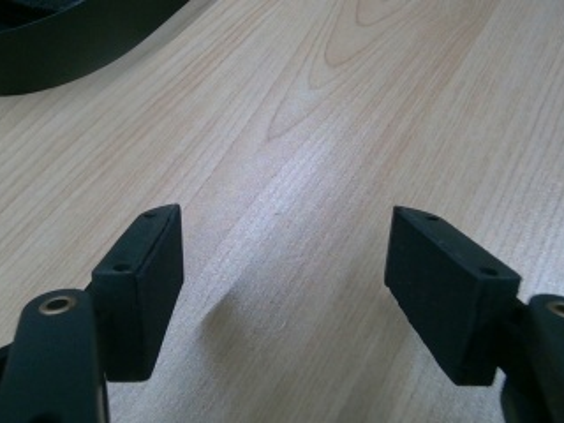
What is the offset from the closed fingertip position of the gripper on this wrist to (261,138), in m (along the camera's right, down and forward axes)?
(-0.008, -0.036, 0.034)

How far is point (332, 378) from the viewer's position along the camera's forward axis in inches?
4.07

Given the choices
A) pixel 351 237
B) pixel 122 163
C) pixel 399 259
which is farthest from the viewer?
pixel 122 163

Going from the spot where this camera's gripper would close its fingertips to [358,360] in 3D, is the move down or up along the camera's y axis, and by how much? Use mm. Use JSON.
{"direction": "down", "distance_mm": 33}

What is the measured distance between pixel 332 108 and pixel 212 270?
80mm

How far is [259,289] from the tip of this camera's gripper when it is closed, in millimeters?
18

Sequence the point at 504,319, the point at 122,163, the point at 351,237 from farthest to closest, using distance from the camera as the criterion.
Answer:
1. the point at 122,163
2. the point at 351,237
3. the point at 504,319

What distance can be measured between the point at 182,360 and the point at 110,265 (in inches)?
2.02

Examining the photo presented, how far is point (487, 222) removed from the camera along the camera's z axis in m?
0.124

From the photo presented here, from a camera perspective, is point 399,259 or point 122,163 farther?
point 122,163

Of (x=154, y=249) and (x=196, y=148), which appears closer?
(x=154, y=249)

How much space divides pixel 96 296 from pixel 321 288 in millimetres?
68

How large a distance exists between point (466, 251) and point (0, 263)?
0.479ft

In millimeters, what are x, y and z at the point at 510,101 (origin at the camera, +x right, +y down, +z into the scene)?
(83, -41, 148)

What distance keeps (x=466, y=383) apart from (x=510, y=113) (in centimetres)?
10.8

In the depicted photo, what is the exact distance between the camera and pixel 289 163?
0.464 ft

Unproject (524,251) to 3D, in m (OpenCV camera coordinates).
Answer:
(0.071, 0.012, 0.118)

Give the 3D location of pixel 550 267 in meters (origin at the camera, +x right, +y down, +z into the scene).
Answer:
(0.076, 0.016, 0.115)

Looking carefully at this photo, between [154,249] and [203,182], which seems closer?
[154,249]

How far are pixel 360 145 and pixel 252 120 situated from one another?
44 mm

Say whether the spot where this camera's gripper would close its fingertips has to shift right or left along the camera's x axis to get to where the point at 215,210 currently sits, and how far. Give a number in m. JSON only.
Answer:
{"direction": "left", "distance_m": 0.023}

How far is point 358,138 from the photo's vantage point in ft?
0.474

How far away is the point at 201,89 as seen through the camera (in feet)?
0.544

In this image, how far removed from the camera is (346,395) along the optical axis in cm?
10.1

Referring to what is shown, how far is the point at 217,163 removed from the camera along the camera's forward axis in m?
0.144

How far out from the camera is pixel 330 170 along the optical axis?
5.45 inches

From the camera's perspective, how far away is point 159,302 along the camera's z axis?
0.079 m
